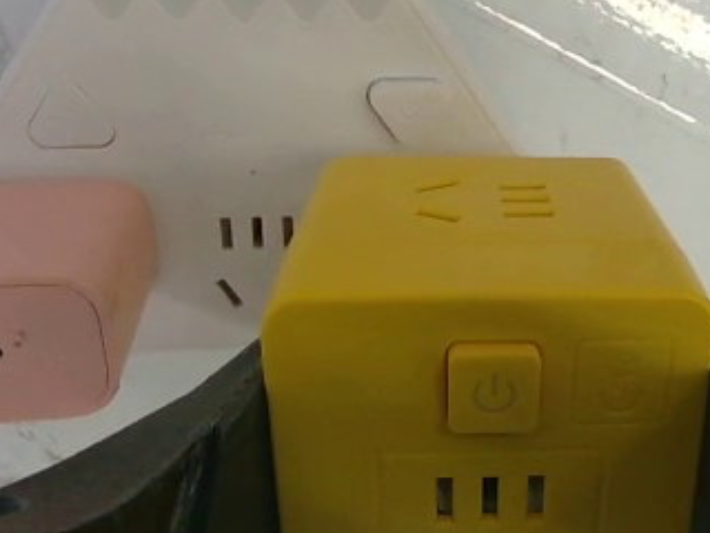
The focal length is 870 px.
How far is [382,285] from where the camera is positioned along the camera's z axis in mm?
112

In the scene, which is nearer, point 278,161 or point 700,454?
point 700,454

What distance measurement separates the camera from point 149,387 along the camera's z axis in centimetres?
23.3

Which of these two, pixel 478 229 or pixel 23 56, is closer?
pixel 478 229

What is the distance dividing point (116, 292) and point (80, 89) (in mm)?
42

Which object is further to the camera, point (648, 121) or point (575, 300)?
point (648, 121)

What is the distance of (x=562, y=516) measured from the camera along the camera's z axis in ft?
0.385

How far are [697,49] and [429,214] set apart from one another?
12.4 cm

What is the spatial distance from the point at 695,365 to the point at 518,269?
26mm

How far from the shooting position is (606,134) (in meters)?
0.221

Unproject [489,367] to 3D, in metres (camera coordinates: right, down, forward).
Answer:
(0.017, 0.013, 0.109)

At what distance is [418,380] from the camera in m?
0.112

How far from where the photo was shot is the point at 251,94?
175 mm

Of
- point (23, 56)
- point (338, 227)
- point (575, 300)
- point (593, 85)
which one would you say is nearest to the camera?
point (575, 300)

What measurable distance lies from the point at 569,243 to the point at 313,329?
38mm

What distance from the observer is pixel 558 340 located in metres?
0.108

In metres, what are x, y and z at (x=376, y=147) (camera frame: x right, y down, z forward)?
(0.005, -0.024, 0.179)

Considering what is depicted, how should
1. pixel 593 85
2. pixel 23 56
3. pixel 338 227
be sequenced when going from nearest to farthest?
1. pixel 338 227
2. pixel 23 56
3. pixel 593 85

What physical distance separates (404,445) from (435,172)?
0.174 feet

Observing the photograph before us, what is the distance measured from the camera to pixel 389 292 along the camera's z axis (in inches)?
4.31

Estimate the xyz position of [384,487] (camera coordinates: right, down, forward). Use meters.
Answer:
(0.004, 0.029, 0.118)

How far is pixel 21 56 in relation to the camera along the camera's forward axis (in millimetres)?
172

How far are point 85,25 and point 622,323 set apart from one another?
0.382 feet
